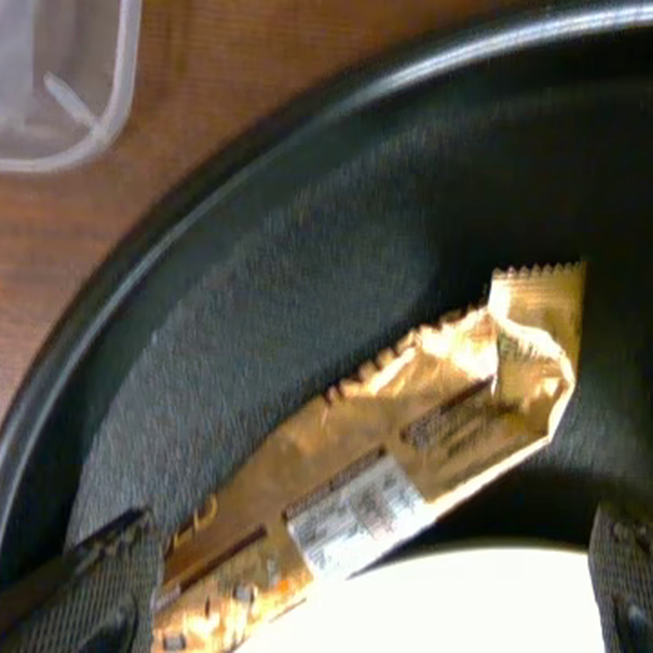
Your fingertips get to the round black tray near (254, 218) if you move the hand 3.0 centimetres left, 3.2 centimetres up and 7.2 centimetres forward.
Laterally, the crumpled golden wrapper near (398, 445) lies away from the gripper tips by 0.5 centimetres right.
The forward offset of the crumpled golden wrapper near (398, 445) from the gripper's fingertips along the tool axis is 4.6 centimetres.
